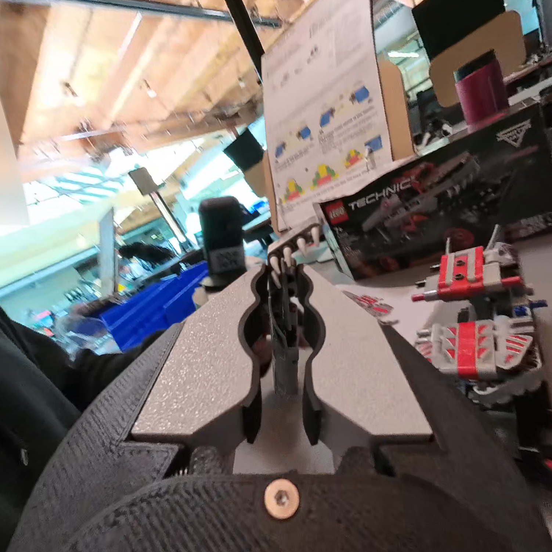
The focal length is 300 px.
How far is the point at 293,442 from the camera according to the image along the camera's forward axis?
24.6cm

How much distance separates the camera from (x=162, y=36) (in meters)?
4.371

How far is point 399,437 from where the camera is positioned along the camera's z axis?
61 millimetres

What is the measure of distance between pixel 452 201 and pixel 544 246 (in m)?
0.107

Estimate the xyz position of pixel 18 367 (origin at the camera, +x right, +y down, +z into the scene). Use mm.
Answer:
(-224, 82, 259)

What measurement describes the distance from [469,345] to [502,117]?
29.2cm

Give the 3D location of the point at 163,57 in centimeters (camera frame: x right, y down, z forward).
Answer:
(-172.2, -334.4, 483.8)

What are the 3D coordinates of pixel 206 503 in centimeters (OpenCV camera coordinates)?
(-1.1, 3.8, 4.7)

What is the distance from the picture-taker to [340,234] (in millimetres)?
468

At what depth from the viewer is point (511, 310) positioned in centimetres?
16.8

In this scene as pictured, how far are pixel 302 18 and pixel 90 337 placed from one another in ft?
3.567

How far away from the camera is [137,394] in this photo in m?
0.070

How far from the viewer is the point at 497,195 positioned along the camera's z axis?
342mm

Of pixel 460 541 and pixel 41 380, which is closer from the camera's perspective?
pixel 460 541

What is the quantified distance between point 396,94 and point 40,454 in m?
0.633

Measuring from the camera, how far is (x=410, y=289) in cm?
37.8

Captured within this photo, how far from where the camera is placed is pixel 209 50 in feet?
16.052

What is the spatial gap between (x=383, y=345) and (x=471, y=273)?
0.415ft

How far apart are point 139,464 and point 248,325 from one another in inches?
1.95
